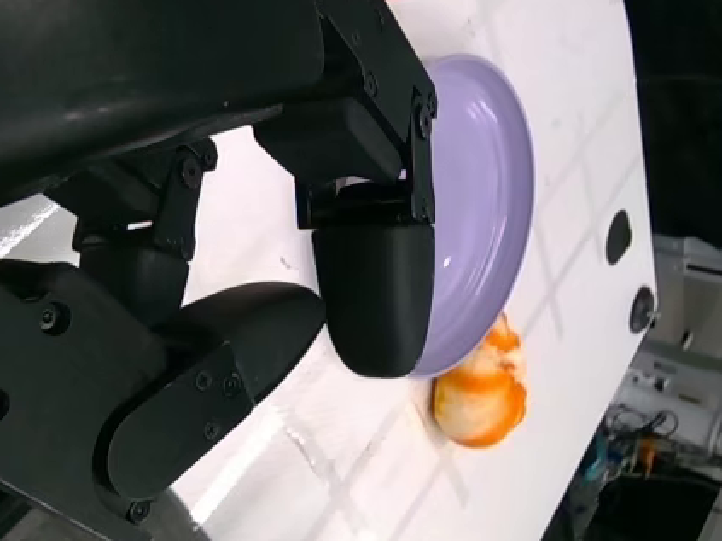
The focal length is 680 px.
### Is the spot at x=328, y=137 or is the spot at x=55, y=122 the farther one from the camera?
spot at x=328, y=137

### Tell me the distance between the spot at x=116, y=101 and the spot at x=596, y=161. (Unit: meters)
0.615

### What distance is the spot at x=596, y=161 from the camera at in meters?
0.625

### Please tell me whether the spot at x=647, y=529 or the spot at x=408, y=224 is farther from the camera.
spot at x=647, y=529

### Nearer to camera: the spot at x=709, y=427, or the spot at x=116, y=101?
spot at x=116, y=101

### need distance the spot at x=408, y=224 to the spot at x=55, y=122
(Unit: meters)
0.092

